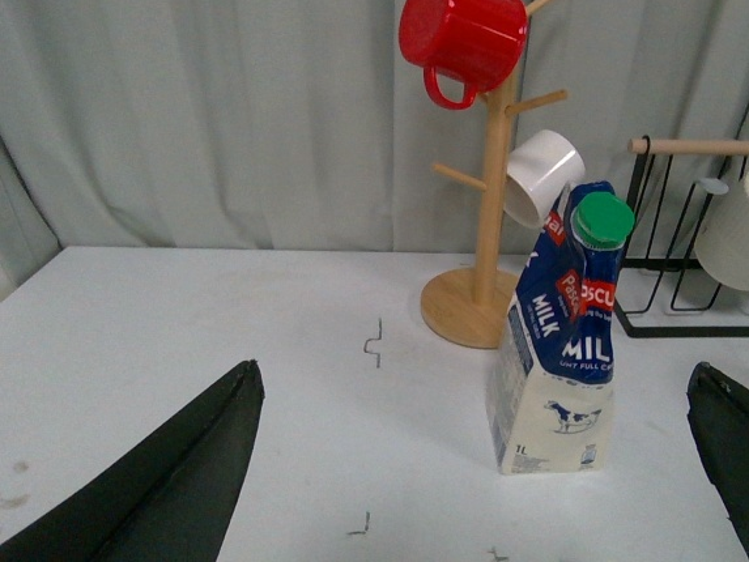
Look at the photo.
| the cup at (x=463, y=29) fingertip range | 0.304 m |
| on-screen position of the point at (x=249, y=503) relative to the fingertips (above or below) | below |
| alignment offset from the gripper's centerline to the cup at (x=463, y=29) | 0.022 m to the right / 0.027 m up |
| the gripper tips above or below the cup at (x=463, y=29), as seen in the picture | below |
